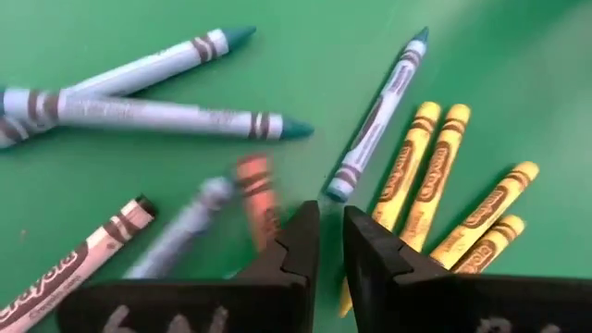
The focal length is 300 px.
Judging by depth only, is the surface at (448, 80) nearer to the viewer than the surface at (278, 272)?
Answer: No
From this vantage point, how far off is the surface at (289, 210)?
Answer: 11.1 cm
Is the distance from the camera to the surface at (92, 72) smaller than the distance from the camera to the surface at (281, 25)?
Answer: Yes
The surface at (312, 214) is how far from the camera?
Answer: 9.4 cm
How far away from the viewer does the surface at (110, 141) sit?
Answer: 9.9 cm
